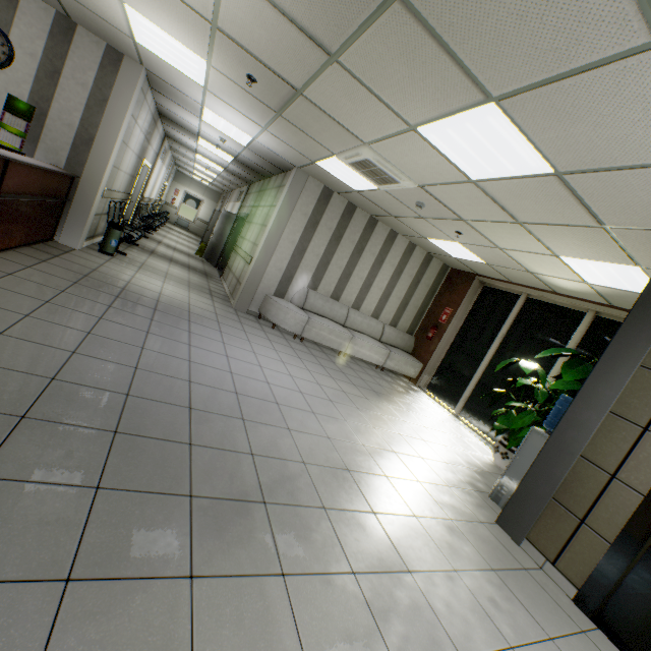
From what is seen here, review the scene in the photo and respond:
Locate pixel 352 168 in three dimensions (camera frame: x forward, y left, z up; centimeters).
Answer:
(510, -42, 246)

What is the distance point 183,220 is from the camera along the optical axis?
22125 millimetres

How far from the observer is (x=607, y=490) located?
2.90 m

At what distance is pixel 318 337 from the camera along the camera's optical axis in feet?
23.9

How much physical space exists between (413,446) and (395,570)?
243 cm

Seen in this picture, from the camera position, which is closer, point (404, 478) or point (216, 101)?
point (404, 478)

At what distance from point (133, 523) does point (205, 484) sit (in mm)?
507

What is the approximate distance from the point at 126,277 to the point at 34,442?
4506 millimetres

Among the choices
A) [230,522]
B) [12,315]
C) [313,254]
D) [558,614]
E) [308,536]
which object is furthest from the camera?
[313,254]

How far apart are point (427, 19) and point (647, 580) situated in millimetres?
4468

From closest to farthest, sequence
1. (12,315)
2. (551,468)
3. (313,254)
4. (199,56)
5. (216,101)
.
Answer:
1. (12,315)
2. (551,468)
3. (199,56)
4. (216,101)
5. (313,254)

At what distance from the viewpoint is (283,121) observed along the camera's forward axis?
4777 mm

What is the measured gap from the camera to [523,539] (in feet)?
10.8

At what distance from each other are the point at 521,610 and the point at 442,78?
159 inches

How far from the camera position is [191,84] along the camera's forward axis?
513 centimetres

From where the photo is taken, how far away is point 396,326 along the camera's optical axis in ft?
29.8

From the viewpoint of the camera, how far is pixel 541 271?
5.68 meters

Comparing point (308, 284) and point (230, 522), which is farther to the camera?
point (308, 284)

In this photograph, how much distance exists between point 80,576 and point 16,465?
2.38 ft

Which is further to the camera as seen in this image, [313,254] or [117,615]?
[313,254]

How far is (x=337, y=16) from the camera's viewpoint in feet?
7.85

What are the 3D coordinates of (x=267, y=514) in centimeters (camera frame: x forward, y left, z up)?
(215, 39, -125)

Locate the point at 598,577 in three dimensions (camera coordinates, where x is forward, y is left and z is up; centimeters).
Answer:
(275, -230, -212)
